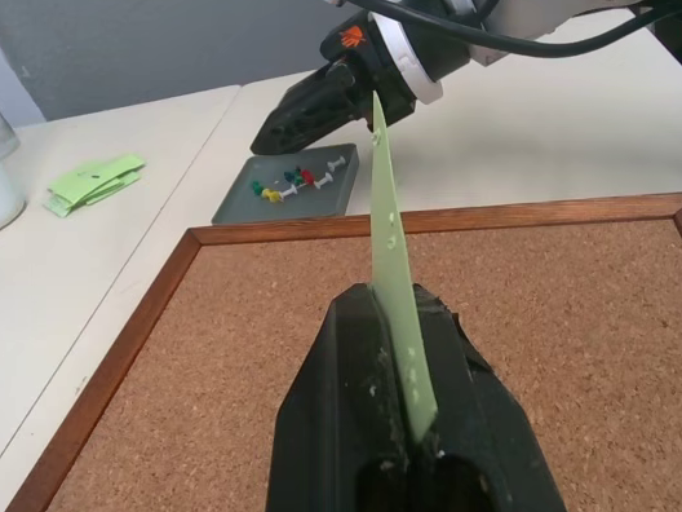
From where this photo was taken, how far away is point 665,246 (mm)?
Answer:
233 mm
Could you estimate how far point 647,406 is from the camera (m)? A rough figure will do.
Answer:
0.18 m
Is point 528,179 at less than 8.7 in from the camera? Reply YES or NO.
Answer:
NO
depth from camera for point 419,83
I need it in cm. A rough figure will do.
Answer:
28 cm
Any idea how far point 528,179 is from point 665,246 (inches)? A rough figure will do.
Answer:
4 in
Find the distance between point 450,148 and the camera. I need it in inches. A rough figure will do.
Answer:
15 in
